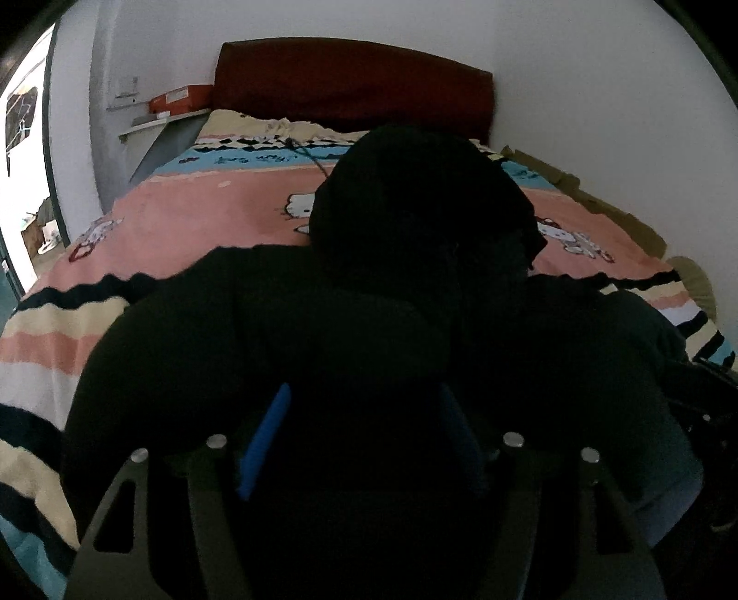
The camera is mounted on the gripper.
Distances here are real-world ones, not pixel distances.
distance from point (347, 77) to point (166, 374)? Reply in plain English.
Looks like 1.438 m.
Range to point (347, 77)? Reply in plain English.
The camera is 0.999 m from point (347, 77).
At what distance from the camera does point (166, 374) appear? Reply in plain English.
Depth: 0.101 m.
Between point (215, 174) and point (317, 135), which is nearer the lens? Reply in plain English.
Point (215, 174), I think.
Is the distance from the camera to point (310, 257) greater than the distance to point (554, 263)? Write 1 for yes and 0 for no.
0
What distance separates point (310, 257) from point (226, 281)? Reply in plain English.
I get 0.070 m.
